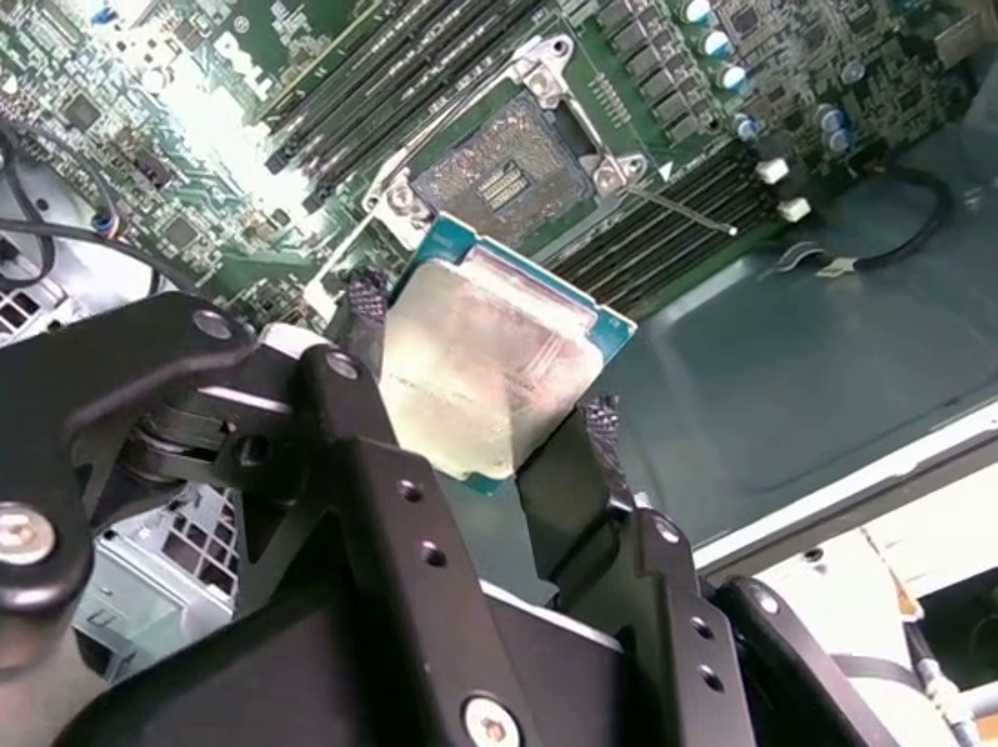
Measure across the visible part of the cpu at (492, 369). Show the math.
Real span: about 4.1 cm
Endpoints: (390, 309), (565, 413)
Apparent span = sqrt((565 - 390)^2 + (413 - 309)^2) = 204 px
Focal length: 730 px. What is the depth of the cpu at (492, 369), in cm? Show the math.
Depth = focal length * real span / apparent span = 730 * 4.1 / 204 = 14.7 cm
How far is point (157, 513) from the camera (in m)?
0.33
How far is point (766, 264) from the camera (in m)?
0.31
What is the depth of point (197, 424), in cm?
10.0
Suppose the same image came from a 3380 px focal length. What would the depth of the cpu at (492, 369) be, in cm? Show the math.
Depth = focal length * real span / apparent span = 3380 * 4.1 / 204 = 67.9 cm
